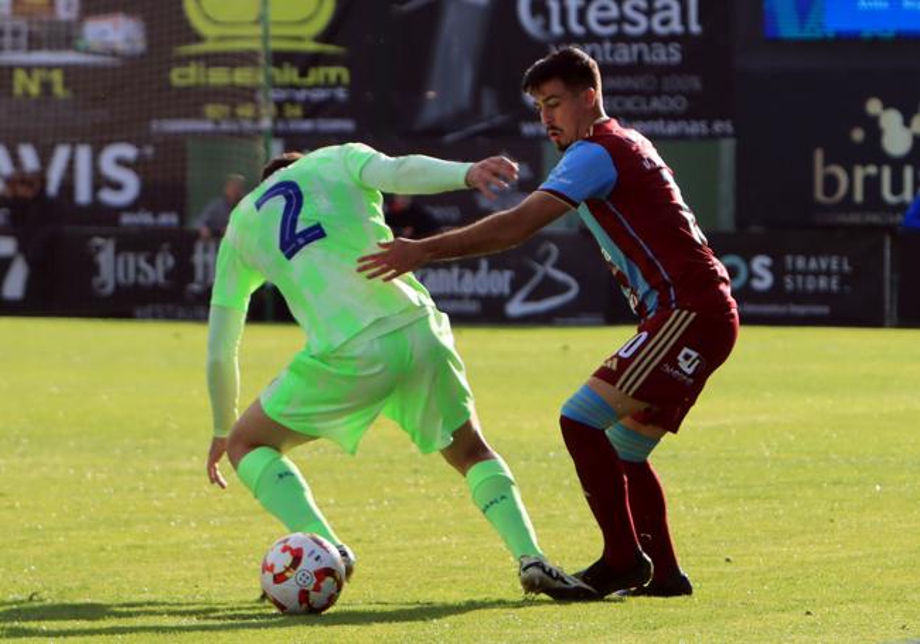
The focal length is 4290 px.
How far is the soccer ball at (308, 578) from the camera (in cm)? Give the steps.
Edge pixels: (260, 573), (346, 574)
Physical size ≈ 30.8 cm
Apparent size = √((346 - 260)² + (574 - 573)²) = 86 px
Depth = focal length · physical size / apparent size = 4290 · 30.8 / 86 = 1536.4 cm
